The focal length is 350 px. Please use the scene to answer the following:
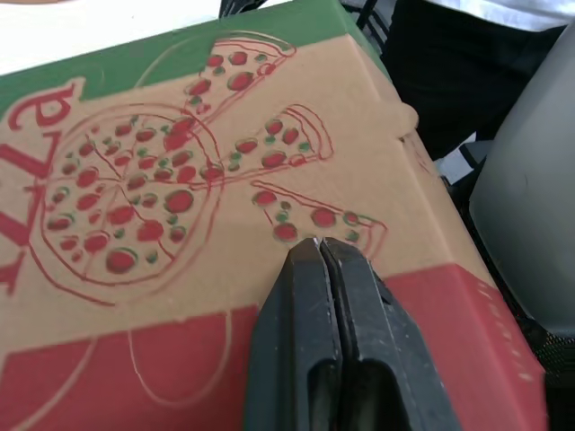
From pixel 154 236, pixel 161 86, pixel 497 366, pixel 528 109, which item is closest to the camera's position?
pixel 497 366

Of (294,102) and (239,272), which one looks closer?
(239,272)

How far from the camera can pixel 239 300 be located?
0.097 meters

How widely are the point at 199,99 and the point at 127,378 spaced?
107 millimetres

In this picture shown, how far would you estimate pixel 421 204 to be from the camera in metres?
0.106

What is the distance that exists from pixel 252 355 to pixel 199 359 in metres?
0.033

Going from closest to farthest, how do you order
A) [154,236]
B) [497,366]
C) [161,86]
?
[497,366], [154,236], [161,86]

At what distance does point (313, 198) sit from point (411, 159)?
36mm

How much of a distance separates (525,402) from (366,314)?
0.153 feet

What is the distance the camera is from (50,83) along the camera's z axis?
0.542 ft

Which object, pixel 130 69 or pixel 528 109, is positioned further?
pixel 528 109

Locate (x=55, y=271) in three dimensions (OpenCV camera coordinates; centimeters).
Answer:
(-7.3, 1.7, 10.9)

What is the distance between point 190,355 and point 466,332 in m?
0.069

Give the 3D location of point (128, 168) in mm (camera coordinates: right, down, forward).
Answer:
(-60, -18, 131)

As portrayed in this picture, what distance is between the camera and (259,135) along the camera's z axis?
0.130 meters

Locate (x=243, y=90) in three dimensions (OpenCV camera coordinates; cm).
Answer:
(-1.9, -5.2, 14.4)

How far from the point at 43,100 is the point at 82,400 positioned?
0.136 meters

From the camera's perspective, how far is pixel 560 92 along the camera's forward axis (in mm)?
223

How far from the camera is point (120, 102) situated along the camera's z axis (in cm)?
15.3

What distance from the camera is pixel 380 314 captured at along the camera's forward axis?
0.065m

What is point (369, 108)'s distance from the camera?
0.419 feet

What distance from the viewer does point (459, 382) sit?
0.258 ft

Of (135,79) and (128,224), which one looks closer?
(128,224)
